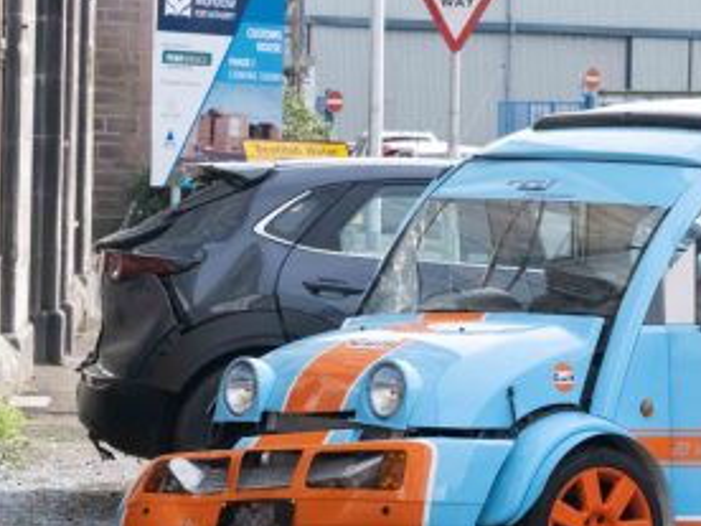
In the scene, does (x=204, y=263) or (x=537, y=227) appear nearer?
(x=537, y=227)

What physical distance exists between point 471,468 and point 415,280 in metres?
1.66

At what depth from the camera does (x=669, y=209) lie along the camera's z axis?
10.8 metres

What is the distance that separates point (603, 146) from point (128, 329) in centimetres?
322

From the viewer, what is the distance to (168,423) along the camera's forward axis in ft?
44.4

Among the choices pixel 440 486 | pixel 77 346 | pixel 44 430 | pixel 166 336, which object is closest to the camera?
pixel 440 486

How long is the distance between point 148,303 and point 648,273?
11.8 ft

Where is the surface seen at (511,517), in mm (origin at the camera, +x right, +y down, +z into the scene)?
(552, 870, 10137)

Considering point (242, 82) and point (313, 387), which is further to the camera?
point (242, 82)

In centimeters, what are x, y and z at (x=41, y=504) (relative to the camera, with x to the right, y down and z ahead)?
(-144, 113, 1391)

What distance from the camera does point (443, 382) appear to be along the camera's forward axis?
1032 cm

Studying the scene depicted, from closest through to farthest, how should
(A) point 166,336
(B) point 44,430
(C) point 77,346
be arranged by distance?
(A) point 166,336 < (B) point 44,430 < (C) point 77,346

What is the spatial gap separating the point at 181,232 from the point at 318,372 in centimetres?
326

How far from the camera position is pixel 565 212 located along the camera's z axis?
1120 cm

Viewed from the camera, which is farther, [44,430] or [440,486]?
[44,430]

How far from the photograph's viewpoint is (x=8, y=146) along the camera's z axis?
65.2 ft

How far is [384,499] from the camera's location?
1008 cm

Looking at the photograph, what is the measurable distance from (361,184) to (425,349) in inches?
134

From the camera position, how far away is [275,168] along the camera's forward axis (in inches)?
550

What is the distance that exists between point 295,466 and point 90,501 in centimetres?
396

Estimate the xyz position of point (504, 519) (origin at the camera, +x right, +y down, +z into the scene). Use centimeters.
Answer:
(53, 88, 1014)

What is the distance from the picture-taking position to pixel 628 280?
35.3 ft

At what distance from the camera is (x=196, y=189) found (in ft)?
47.1
